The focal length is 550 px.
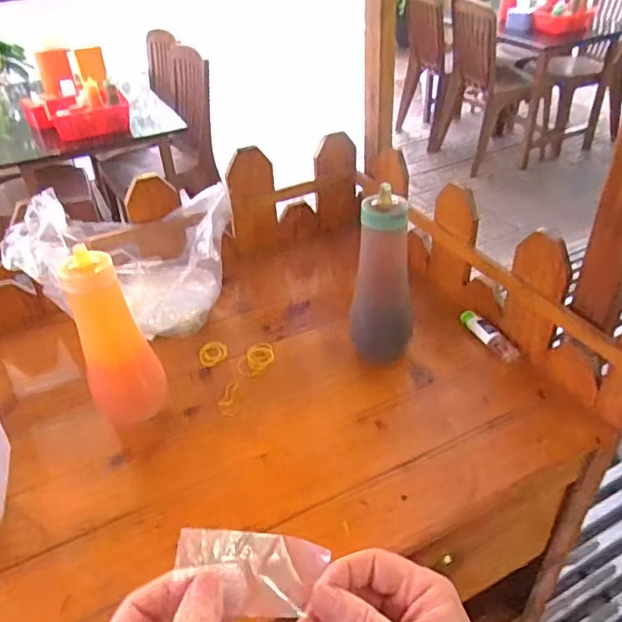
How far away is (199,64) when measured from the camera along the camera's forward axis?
2.050 metres

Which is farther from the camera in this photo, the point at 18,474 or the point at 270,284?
the point at 270,284

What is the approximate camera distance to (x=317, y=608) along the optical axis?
33.1 cm

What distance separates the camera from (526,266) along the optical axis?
0.540m

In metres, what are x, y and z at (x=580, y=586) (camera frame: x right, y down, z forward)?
(0.577, 0.590, 1.183)

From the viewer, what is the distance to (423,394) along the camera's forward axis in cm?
55.8

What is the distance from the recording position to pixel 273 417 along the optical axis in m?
0.546

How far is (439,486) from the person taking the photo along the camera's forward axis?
18.83 inches

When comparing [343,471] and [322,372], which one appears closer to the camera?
[343,471]

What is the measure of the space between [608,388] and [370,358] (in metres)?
0.225

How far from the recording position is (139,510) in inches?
18.52

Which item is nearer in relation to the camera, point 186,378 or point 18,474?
point 18,474

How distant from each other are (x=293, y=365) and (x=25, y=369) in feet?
0.979

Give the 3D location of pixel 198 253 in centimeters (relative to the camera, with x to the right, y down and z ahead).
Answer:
(-12.7, -6.4, 62.5)

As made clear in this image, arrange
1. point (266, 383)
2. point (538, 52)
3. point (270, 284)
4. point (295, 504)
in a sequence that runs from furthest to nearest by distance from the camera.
point (538, 52)
point (270, 284)
point (266, 383)
point (295, 504)

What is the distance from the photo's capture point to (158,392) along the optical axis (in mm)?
543

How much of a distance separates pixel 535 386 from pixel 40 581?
0.469m

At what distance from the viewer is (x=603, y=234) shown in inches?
18.19

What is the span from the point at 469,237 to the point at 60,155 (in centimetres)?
182.0

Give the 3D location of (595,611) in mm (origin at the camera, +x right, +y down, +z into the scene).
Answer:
(583, 616, 1130)

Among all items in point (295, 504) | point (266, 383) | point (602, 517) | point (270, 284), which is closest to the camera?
point (295, 504)

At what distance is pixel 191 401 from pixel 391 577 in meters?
0.285

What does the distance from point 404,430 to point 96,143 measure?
190.2 centimetres
